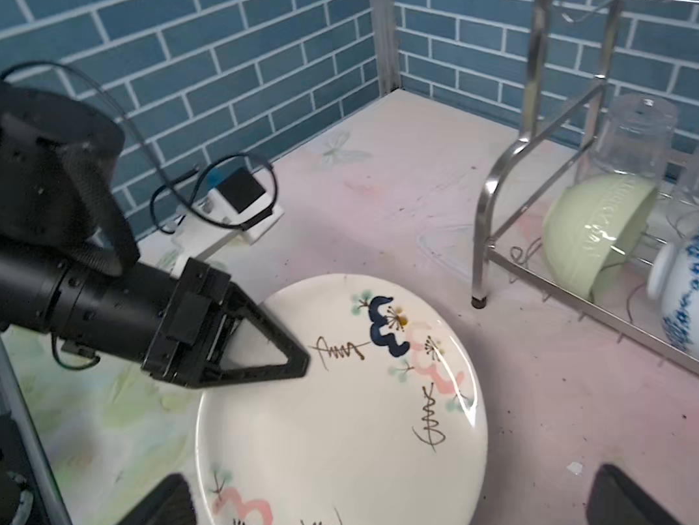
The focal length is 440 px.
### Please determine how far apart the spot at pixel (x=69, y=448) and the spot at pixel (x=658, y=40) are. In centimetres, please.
Around 77 centimetres.

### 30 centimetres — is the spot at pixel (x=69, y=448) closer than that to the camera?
Nope.

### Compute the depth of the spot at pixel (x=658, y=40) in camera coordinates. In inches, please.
Around 20 inches.

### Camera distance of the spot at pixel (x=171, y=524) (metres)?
Around 0.09 metres.

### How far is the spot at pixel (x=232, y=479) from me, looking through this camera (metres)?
Around 0.29 metres.

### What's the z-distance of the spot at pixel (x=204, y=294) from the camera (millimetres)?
Around 268 millimetres.

